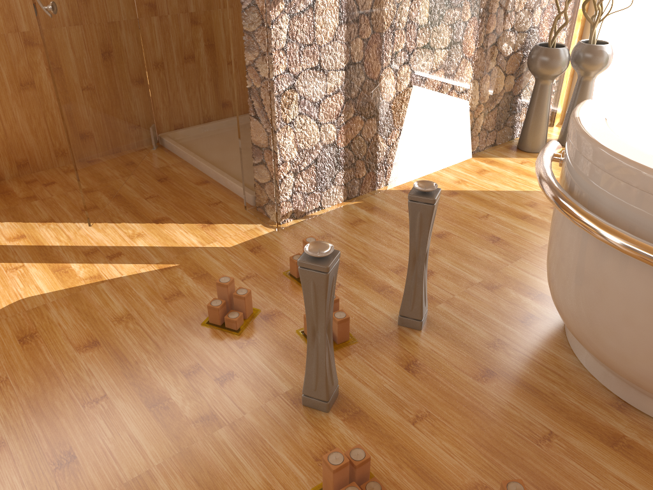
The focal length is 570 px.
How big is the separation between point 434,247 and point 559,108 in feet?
5.58

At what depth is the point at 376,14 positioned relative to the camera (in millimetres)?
2184

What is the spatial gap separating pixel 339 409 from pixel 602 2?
2.46 metres

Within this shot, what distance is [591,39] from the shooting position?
9.33 ft

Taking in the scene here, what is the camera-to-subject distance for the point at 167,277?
2.03m

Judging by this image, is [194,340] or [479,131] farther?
[479,131]

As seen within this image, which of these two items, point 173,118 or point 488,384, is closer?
point 488,384

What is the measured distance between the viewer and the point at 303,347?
5.60ft

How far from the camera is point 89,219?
228cm

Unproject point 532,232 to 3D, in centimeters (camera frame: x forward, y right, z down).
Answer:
(230, 84, -5)

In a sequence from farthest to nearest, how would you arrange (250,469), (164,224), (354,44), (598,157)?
(164,224)
(354,44)
(250,469)
(598,157)

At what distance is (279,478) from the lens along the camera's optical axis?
1.32 metres

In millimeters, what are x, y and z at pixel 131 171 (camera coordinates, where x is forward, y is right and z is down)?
(2735, -945, -356)

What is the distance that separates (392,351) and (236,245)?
0.82 meters

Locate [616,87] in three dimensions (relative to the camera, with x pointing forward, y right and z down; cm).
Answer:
(317, 162, -88)

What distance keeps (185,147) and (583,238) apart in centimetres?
218

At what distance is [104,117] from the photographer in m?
2.42

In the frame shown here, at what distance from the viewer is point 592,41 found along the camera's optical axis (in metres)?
2.87

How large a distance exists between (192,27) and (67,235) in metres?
1.39

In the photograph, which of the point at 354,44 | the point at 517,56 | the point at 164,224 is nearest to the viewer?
the point at 354,44

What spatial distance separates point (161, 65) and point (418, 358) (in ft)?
7.19

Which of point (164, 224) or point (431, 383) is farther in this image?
point (164, 224)

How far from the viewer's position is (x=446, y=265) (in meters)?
2.09
